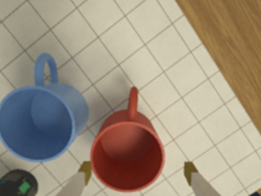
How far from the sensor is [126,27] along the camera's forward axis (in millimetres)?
278

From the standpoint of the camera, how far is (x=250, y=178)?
308 millimetres

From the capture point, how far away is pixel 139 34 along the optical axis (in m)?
0.279

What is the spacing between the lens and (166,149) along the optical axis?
299 mm

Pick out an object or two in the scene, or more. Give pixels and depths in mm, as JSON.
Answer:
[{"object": "mug", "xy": [128, 150], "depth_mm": 293}]

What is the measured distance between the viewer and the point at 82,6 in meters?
0.273

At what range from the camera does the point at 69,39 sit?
27.8cm

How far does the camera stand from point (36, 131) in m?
0.278
